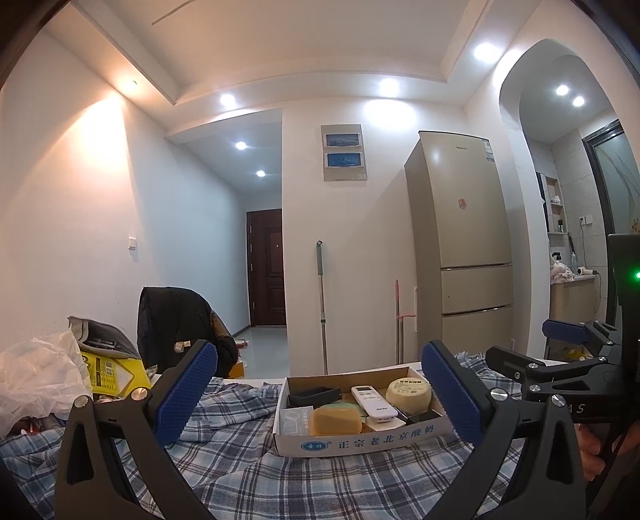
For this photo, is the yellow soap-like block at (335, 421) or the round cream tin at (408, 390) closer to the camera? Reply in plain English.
Comparing the yellow soap-like block at (335, 421) and the round cream tin at (408, 390), the smaller distance from the camera belongs to the yellow soap-like block.
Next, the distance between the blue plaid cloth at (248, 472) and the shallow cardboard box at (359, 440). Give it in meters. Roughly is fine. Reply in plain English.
Between the blue plaid cloth at (248, 472) and the shallow cardboard box at (359, 440), the distance is 0.14m.
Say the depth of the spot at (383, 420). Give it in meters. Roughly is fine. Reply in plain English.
Relative to the camera, the spot at (383, 420) sits at a depth of 0.28m.
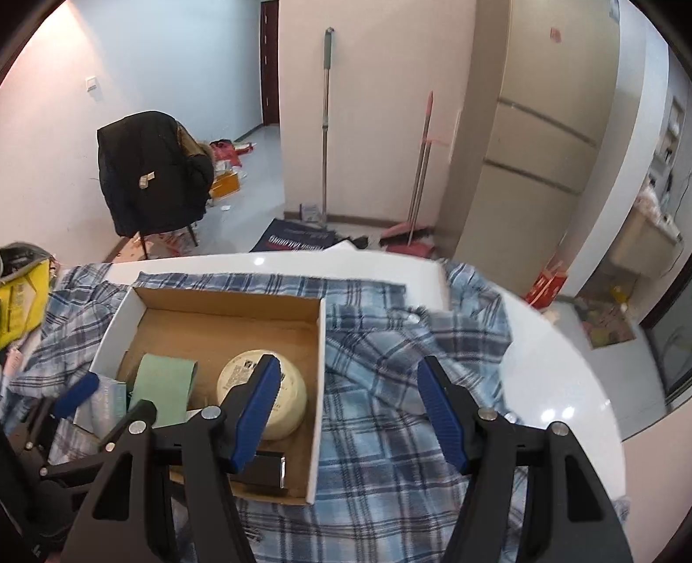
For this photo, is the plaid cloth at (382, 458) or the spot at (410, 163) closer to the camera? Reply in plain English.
Comparing the plaid cloth at (382, 458) and the spot at (410, 163), the smaller distance from the camera belongs to the plaid cloth at (382, 458).
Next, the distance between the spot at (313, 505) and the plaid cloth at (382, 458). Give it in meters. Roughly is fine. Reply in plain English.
Between the spot at (313, 505) and the plaid cloth at (382, 458), the distance is 0.07m.
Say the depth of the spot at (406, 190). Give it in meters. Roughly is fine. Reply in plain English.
Relative to the camera, the spot at (406, 190) sits at a depth of 1.45m.
